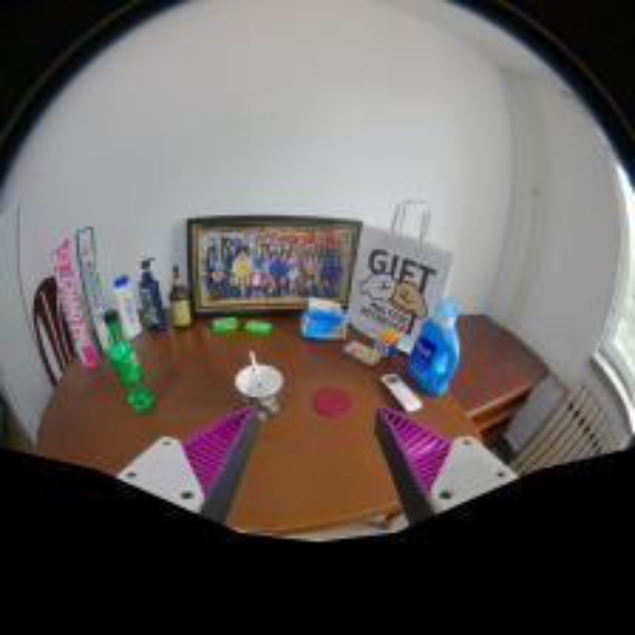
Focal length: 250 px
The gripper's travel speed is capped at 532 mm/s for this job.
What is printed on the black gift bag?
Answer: The bag is white; it says "GIFT".
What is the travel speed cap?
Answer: The travel speed is capped at 532 mm/s.
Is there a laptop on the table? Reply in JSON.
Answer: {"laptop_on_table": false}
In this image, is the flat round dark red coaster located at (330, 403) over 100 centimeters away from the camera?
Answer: No
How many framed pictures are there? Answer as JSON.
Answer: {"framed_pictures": 1}
